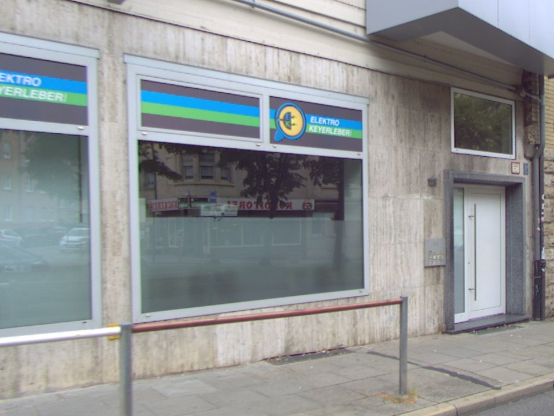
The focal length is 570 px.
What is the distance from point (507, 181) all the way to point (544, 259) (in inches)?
60.9

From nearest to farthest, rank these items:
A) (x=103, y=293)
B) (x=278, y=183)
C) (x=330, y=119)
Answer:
(x=103, y=293)
(x=330, y=119)
(x=278, y=183)

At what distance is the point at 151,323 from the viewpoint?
6.12 metres

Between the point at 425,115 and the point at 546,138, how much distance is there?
2.87 m

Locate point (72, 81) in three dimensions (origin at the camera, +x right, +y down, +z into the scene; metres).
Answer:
(-1.91, -1.15, 5.84)

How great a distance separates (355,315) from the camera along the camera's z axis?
7585 millimetres

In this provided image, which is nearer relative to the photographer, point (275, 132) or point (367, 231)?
point (275, 132)

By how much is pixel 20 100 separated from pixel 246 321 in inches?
124

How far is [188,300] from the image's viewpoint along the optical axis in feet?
21.4

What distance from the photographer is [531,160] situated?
9.90 metres

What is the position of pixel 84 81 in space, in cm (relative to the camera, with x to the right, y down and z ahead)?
(-182, -117, 590)

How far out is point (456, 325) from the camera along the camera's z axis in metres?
8.47

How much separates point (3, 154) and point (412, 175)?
514 cm

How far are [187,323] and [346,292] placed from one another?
2.25 m

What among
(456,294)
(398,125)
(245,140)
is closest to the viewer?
(245,140)

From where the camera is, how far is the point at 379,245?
788cm

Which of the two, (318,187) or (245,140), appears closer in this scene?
(245,140)

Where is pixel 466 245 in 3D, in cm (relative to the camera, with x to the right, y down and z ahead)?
(321, 60, 926)

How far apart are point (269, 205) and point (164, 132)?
17.3ft

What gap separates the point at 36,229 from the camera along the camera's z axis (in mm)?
5648

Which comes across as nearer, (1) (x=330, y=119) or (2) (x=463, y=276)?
(1) (x=330, y=119)

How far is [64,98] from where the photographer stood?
19.0 feet

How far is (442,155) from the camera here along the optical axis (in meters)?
8.61
